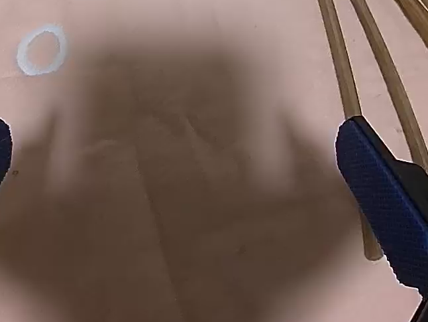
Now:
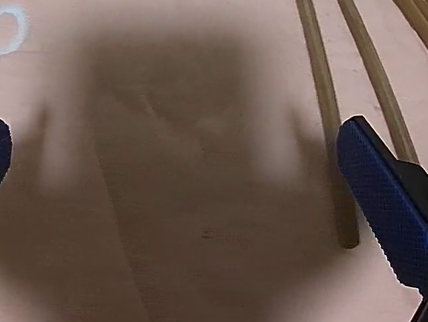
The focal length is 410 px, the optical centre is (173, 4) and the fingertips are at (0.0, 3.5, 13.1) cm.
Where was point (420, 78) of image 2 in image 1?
out of view
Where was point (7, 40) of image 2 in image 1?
[48, 60]
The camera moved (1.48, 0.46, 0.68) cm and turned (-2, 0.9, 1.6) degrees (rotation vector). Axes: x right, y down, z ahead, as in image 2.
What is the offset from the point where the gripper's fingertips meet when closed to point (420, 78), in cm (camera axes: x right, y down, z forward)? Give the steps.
Match in image 1: out of view, so can't triangulate
Depth ≈ 17.6 cm
Right of the camera ≈ 12.4 cm
Down from the camera ≈ 3.7 cm
From the fingertips = (right, down, depth) - fingertips = (12.4, 3.7, 17.6) - (0.0, 3.5, 13.1) = (12.4, 0.2, 4.5) cm
Between the fingers? no
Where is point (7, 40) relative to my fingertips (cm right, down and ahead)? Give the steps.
Match in image 1: (48, 60)
Lens distortion: too large to triangulate
Depth ≈ 17.6 cm
Right of the camera ≈ -7.6 cm
Down from the camera ≈ 1.7 cm
From the fingertips = (right, down, depth) - fingertips = (-7.6, 1.7, 17.6) - (0.0, 3.5, 13.1) = (-7.6, -1.8, 4.5) cm
Between the fingers? no
